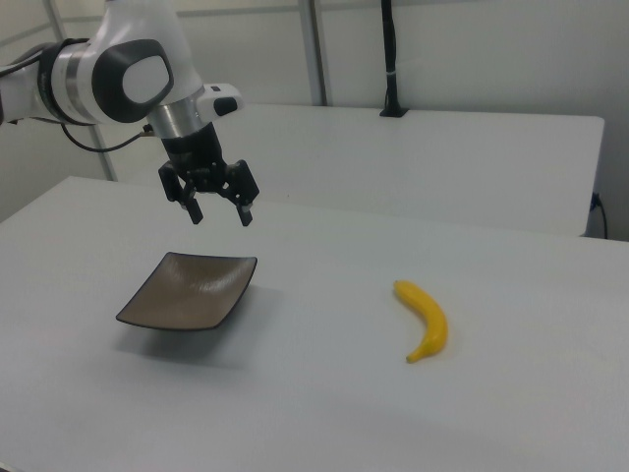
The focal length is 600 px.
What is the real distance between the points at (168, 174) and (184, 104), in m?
0.150
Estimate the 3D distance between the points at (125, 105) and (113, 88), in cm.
2.4
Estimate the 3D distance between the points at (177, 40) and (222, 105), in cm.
10.3
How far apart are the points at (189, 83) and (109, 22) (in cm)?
12.0
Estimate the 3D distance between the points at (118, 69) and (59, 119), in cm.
12.7
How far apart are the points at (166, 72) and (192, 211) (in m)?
0.262
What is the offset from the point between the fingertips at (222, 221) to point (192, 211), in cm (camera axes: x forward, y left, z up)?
0.0, 4.7, 1.5
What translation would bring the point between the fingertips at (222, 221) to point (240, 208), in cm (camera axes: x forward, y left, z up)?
-4.7, -3.3, 1.8
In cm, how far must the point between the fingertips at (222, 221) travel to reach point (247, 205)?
6.6
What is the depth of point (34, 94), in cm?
71.7
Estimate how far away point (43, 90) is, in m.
0.713
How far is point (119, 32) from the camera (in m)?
0.692
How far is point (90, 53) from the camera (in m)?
0.678
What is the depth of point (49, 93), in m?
0.709
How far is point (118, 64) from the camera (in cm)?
67.2
